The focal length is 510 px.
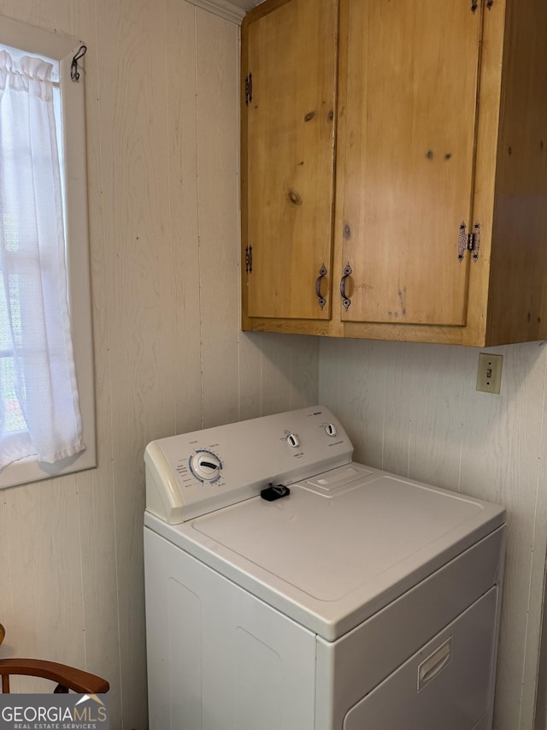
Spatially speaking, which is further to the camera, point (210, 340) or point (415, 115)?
point (210, 340)

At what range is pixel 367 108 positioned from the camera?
51.1 inches

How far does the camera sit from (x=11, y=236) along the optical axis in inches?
46.4

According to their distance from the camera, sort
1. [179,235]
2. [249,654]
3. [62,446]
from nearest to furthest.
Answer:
[249,654] → [62,446] → [179,235]

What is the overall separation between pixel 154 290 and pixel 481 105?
957mm

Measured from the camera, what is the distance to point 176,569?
4.20 ft

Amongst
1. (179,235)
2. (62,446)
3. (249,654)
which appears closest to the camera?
(249,654)

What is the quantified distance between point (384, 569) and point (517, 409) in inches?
26.9

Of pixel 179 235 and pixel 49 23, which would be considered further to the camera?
pixel 179 235

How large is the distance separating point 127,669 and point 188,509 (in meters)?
0.62

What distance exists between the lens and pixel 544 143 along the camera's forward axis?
123cm

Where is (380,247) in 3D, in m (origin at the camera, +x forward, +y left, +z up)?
(1.31, -0.27, 0.30)

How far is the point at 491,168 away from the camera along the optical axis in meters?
1.10

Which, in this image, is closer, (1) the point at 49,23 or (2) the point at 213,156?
(1) the point at 49,23

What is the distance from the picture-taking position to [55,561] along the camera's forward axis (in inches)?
53.4

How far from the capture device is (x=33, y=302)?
1219 millimetres

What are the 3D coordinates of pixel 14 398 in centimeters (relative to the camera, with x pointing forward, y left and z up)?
(122, 62, -8)

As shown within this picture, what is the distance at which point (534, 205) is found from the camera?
4.06ft

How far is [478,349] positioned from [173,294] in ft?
3.05

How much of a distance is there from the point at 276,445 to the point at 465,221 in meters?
0.84

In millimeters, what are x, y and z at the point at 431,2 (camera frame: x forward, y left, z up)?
(1150, -355, 815)

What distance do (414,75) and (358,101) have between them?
0.53ft

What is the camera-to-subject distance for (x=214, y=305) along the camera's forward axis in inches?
65.6
